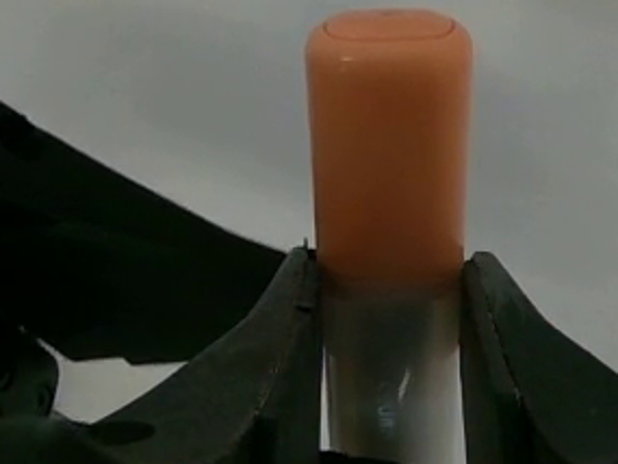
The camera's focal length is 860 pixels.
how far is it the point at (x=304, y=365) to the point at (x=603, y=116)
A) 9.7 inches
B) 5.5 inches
A
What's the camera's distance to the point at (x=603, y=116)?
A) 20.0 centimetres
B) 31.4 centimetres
B
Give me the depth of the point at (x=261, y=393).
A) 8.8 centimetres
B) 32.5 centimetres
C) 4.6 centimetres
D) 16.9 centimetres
A
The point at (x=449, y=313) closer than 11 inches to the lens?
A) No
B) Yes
B
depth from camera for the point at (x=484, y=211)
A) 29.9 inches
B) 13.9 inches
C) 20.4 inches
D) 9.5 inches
B
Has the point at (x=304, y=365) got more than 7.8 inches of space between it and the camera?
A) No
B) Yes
A
